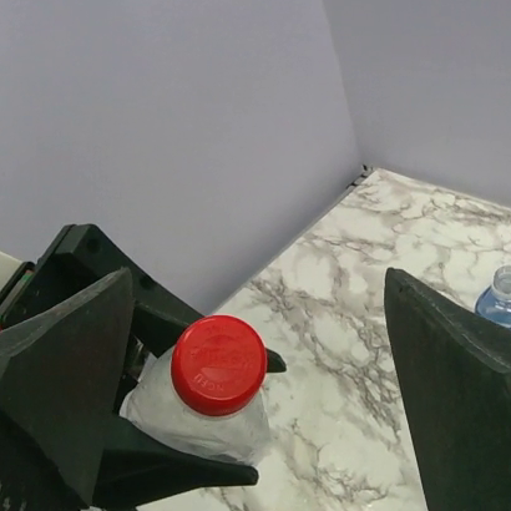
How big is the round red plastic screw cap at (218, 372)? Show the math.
Real size ≈ 3.2 cm
Edge pixels: (218, 315), (218, 415)
Apparent size = 415 − 315 = 100 px
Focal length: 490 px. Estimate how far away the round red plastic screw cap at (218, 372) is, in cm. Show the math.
Depth = focal length × real size / apparent size = 490 × 3.2 / 100 = 15.7 cm
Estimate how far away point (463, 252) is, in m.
0.778
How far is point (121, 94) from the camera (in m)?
0.641
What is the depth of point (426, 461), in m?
0.105
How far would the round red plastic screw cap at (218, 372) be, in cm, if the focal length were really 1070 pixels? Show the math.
Depth = focal length × real size / apparent size = 1070 × 3.2 / 100 = 34.2 cm
